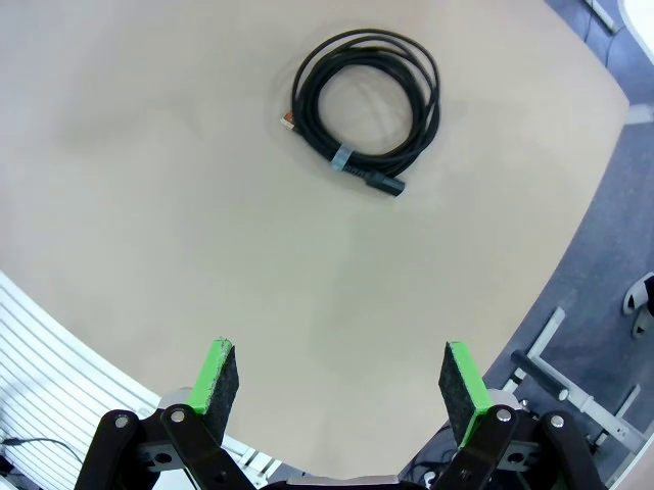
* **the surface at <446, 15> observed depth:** 0.299 meters
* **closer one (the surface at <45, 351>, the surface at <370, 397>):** the surface at <370, 397>
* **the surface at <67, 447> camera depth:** 0.494 meters
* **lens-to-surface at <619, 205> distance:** 1.310 meters
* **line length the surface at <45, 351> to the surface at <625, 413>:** 2.667 meters
